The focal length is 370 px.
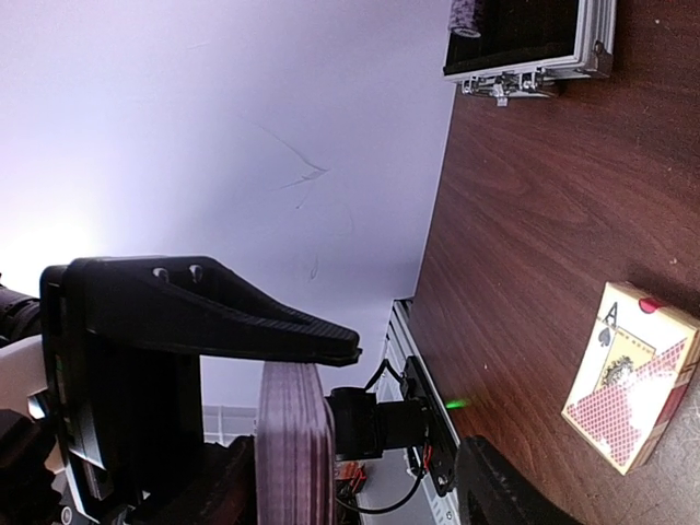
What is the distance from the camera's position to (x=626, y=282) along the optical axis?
18.0cm

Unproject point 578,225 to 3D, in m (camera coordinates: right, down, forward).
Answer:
(0.154, -0.024, 0.225)

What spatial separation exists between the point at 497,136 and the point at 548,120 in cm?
7.7

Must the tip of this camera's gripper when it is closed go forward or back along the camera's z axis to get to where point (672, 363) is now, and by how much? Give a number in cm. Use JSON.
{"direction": "forward", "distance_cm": 3.5}

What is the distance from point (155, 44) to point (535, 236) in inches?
19.18

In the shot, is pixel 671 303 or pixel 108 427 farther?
pixel 671 303

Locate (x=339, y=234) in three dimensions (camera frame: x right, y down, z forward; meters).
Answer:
(-0.023, -0.037, 0.539)

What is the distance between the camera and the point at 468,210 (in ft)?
1.26

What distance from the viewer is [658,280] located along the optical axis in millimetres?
156

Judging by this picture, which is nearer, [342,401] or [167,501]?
[167,501]

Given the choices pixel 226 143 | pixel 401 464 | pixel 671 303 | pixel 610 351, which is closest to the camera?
pixel 671 303

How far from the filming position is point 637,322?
5.99 inches

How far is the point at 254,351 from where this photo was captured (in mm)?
95

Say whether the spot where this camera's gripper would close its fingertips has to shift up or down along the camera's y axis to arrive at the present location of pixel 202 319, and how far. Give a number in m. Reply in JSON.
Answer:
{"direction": "up", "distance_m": 0.038}

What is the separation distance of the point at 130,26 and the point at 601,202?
0.55 m

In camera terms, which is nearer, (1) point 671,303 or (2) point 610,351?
(1) point 671,303

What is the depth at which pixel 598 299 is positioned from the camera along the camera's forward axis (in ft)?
0.67

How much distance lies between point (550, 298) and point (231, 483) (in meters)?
0.26

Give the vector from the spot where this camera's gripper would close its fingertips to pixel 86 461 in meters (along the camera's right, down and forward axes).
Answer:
(-0.096, 0.016, 0.002)

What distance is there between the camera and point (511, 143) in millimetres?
303

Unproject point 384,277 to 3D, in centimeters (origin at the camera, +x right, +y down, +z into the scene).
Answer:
(4.6, 2.7, 58.3)

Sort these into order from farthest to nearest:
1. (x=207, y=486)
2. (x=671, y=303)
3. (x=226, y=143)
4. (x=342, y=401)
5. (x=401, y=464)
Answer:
(x=401, y=464) → (x=226, y=143) → (x=342, y=401) → (x=671, y=303) → (x=207, y=486)

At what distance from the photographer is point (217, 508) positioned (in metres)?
0.06

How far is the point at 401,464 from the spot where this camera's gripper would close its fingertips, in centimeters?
52.6

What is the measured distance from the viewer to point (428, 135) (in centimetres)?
47.7

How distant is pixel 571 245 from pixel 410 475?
43.2cm

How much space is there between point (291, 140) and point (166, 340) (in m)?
0.42
